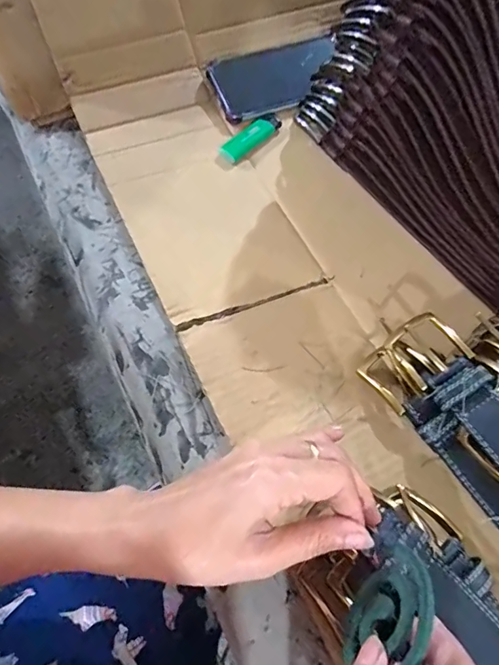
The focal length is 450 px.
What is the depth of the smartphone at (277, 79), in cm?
52.3
